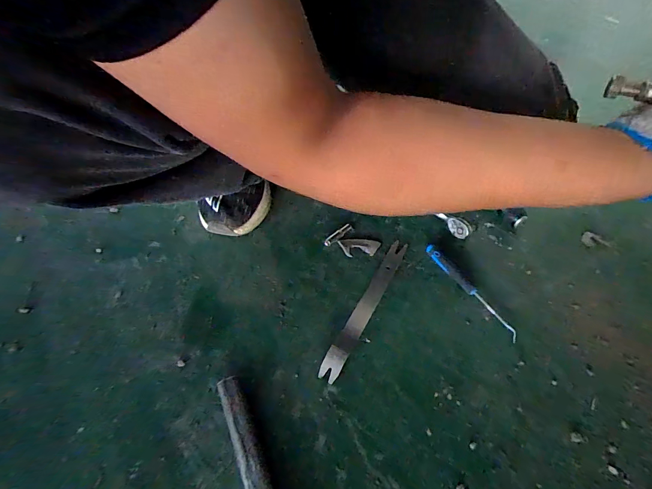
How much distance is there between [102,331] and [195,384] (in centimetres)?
12.6

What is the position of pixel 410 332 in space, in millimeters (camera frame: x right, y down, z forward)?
(103, 107, 432)

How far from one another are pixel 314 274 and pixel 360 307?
0.252 ft

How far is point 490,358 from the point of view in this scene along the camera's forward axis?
41.3 centimetres

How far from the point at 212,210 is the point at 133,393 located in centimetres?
23.9

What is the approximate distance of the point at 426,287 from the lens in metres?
0.474

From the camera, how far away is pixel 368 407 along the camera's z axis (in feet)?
1.212

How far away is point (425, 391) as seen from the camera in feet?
1.260

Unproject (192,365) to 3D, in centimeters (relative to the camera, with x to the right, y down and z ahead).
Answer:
(-14.6, 13.2, 38.6)

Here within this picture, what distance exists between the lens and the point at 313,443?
340 millimetres

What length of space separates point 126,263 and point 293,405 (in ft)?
0.927

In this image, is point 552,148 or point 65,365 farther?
point 65,365

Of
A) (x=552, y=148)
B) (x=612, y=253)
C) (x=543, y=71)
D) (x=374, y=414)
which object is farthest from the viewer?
(x=612, y=253)

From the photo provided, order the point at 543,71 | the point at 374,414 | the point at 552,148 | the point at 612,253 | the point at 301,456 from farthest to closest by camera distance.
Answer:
the point at 612,253 → the point at 543,71 → the point at 374,414 → the point at 301,456 → the point at 552,148

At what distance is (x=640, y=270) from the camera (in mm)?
535

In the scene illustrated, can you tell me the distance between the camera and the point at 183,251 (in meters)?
0.489

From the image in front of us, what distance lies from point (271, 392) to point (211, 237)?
240mm

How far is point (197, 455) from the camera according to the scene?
13.02 inches

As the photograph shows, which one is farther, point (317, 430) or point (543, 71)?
point (543, 71)

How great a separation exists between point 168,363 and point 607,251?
632 millimetres

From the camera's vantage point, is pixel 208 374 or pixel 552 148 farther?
pixel 208 374

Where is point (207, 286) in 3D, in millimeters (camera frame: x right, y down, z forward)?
(-154, 54, 457)

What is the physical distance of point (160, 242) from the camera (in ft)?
1.617
